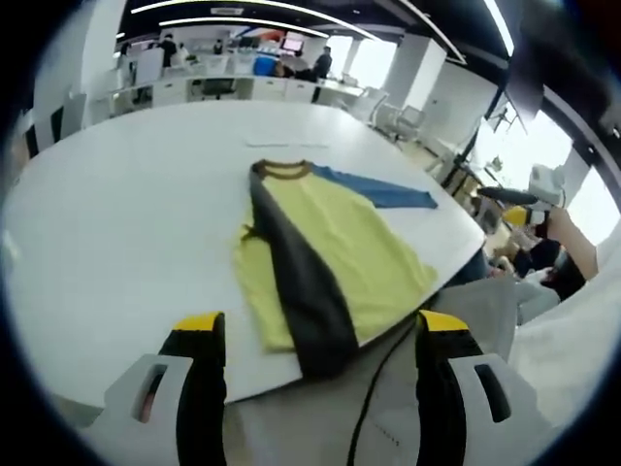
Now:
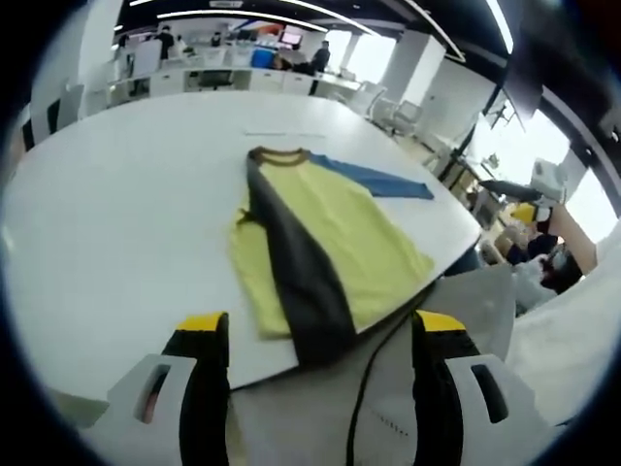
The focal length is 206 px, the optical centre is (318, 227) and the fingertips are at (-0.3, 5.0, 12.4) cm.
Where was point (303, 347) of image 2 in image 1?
[306, 360]
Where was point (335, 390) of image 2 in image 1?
[339, 401]
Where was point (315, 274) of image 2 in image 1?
[319, 289]
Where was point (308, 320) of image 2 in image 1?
[311, 335]
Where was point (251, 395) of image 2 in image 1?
[258, 406]
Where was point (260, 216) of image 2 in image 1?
[264, 231]
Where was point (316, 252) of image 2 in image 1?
[320, 267]
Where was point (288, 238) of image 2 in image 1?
[291, 253]
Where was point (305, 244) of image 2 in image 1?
[308, 259]
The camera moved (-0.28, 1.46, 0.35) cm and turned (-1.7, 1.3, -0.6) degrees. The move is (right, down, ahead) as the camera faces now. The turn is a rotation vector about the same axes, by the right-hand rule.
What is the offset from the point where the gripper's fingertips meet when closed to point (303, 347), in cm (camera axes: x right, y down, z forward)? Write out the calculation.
Same point in image 1: (306, 360)
Lens distortion: too large to triangulate
Estimated depth ~ 21.6 cm
Right of the camera ~ -1.9 cm
Down from the camera ~ 14.3 cm
From the fingertips = (right, down, depth) - fingertips = (-1.9, 14.3, 21.6) - (-0.3, 5.0, 12.4) = (-1.6, 9.3, 9.2) cm
Between the fingers? no
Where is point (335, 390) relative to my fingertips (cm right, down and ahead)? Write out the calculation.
Same point in image 1: (339, 401)
Lens distortion: too large to triangulate
Estimated depth ~ 19.2 cm
Right of the camera ~ 2.0 cm
Down from the camera ~ 19.9 cm
From the fingertips = (right, down, depth) - fingertips = (2.0, 19.9, 19.2) - (-0.3, 5.0, 12.4) = (2.3, 14.9, 6.8) cm
Between the fingers? no
